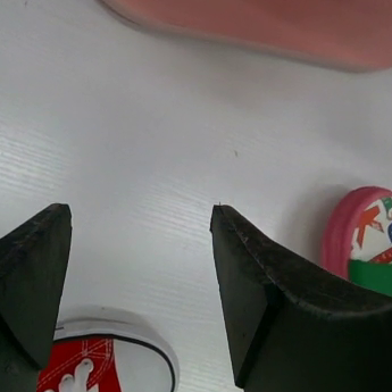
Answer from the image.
I need to center on the held flip-flop located at x=384, y=240. Shift left or right? Tell me briefly. Answer: Right for the held flip-flop located at x=384, y=240.
How far back from the lens is the held flip-flop located at x=384, y=240? Tell me briefly. Answer: Close to 39.9 cm.
